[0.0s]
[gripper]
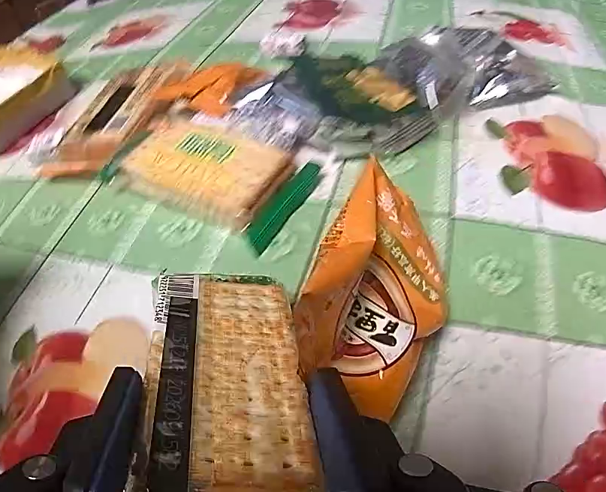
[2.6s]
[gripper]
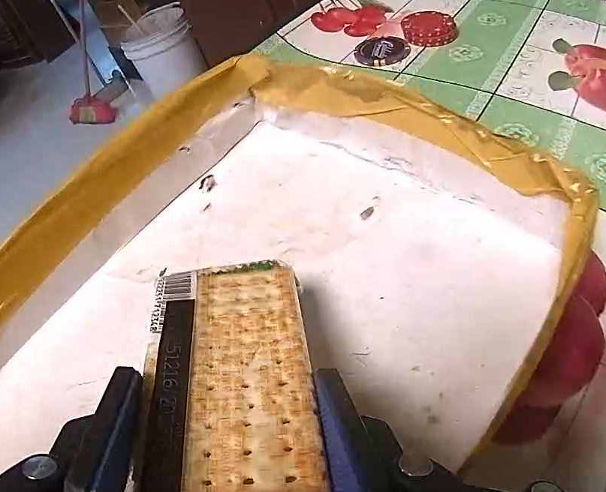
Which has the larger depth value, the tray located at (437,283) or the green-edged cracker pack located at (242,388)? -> tray
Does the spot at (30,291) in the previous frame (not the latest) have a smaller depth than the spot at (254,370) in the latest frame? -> No.
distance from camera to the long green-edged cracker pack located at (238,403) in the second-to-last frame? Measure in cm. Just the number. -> 10.6
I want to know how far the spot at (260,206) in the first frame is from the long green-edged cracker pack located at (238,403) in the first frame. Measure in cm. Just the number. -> 12.4
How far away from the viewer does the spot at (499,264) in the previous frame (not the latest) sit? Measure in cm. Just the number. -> 19.1
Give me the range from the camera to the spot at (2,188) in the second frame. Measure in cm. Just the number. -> 190.0
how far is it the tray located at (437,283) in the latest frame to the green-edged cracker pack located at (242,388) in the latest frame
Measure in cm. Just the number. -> 8.8
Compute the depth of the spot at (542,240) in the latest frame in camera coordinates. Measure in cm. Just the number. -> 15.9
